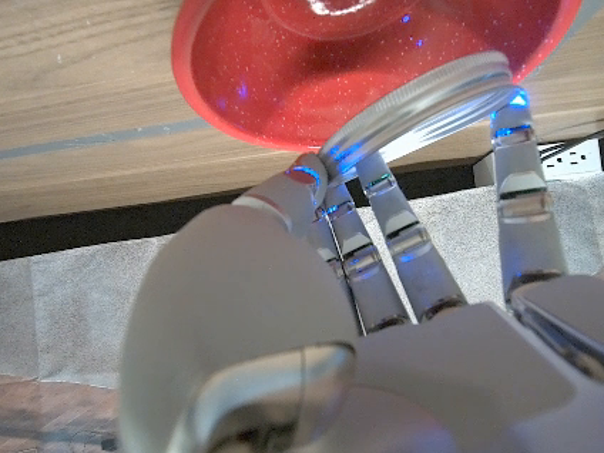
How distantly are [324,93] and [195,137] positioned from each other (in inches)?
6.56

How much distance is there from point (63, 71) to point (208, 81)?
12.4cm

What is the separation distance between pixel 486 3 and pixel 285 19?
0.327ft

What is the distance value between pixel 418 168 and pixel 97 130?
1.402ft

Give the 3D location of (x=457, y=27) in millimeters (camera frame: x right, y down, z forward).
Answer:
(83, -97, 172)

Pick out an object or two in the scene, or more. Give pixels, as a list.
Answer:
- lid (423, 108)

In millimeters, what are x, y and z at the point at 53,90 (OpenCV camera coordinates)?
(-174, -87, 231)

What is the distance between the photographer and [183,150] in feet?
1.166

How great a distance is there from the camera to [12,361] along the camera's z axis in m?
0.545

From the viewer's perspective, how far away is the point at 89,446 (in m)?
0.509

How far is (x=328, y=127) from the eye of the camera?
21.8 cm

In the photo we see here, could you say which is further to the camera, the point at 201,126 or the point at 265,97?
the point at 201,126

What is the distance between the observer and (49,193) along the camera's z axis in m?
0.466

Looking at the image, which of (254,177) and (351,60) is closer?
(351,60)

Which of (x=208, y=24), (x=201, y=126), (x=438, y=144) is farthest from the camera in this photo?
(x=438, y=144)

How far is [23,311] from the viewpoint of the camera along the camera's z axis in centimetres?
54.7

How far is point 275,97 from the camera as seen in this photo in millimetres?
202

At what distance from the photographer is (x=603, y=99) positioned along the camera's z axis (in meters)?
0.316
